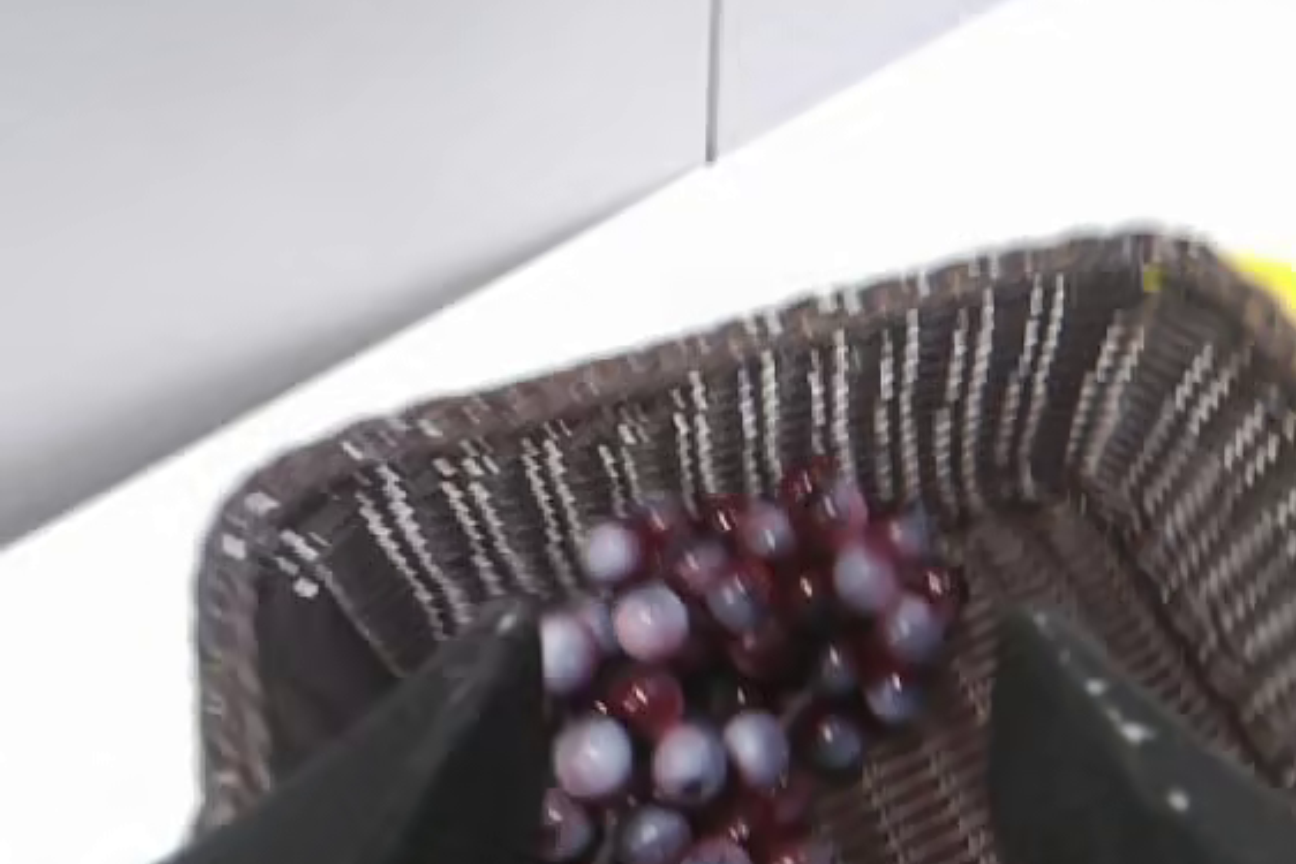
### How far should the jaws open to grab the grape?
1.6 cm

### Work out how far the grape is from the camera's viewpoint.
34.0 cm

### how far between the basket at (x=972, y=374) and the grape at (x=739, y=720)
13.0 cm

